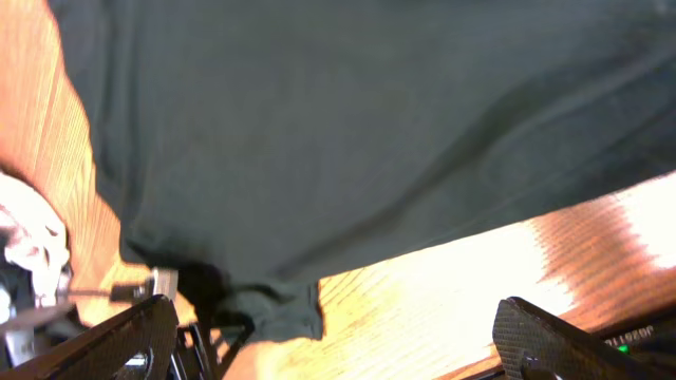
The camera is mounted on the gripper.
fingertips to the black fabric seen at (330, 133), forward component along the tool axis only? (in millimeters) 216 mm
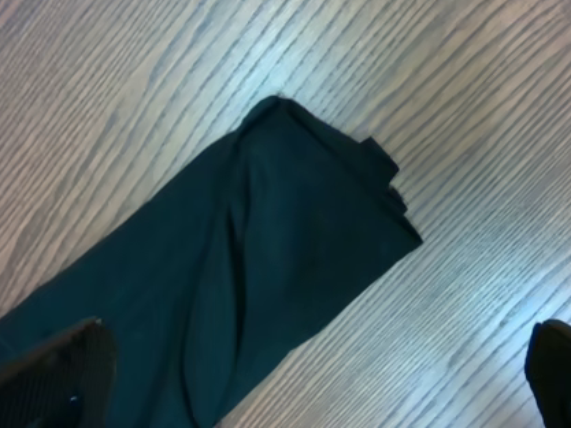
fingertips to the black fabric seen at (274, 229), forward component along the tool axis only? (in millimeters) 178 mm
